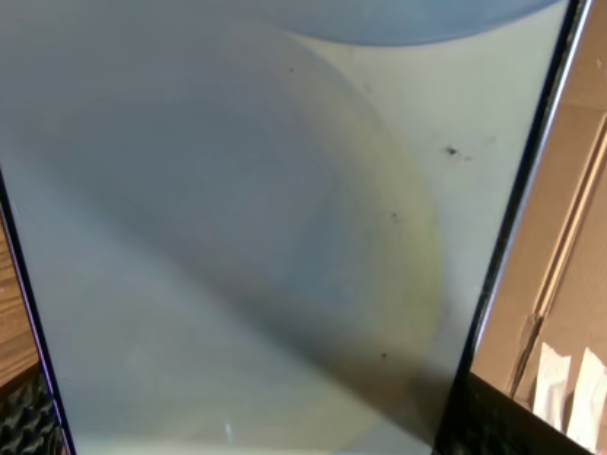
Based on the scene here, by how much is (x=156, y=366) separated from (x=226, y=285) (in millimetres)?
22

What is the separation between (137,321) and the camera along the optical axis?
0.249 feet

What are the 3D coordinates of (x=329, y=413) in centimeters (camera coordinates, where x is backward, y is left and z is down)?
(-8.8, -0.4, 3.4)

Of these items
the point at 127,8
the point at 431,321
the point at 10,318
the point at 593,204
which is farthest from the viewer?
the point at 593,204

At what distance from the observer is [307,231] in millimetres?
70

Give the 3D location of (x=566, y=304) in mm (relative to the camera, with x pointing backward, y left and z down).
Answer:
(-889, -467, 136)

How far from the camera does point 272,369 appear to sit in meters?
0.08

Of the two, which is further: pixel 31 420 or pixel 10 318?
pixel 10 318

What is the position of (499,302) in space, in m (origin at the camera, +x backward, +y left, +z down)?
(-0.919, -0.362, 0.139)

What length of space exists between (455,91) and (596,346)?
3.262 ft

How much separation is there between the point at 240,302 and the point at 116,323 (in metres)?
0.02

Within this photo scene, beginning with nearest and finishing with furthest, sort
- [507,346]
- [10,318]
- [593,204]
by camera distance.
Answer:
1. [10,318]
2. [593,204]
3. [507,346]

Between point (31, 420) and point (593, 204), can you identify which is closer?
point (31, 420)

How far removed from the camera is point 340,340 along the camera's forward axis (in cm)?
8.0

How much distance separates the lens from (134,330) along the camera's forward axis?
7.7cm

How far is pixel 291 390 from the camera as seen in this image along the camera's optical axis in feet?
0.28

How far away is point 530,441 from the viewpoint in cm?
6.9

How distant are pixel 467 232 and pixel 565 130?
0.89 metres

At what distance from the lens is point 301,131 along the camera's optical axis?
0.207ft

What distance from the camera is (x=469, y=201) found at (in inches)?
2.72

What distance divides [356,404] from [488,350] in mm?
943

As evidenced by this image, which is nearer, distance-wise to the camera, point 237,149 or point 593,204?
point 237,149
